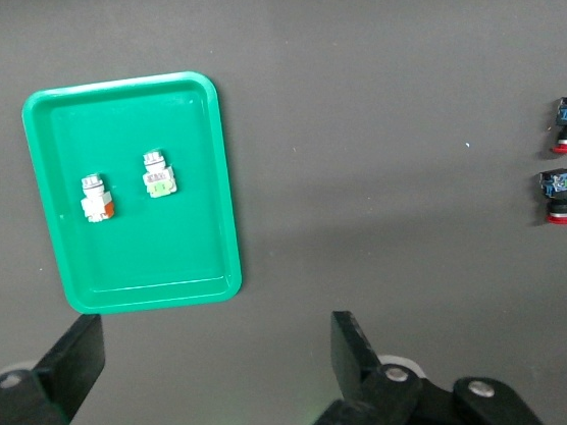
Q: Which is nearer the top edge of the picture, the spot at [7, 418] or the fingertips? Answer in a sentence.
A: The fingertips are nearer the top of the picture than the spot at [7, 418].
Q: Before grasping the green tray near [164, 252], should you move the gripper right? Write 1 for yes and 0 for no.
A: 0
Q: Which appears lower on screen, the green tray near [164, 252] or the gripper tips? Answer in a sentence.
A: The gripper tips are lower in the frame.
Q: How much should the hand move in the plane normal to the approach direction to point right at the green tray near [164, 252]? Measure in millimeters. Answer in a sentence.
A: The gripper should go 110 mm to the left and 70 mm down.
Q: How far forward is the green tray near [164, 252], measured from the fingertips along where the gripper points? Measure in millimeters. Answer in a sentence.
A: The axial distance from the jaws to the green tray near [164, 252] is 430 mm.
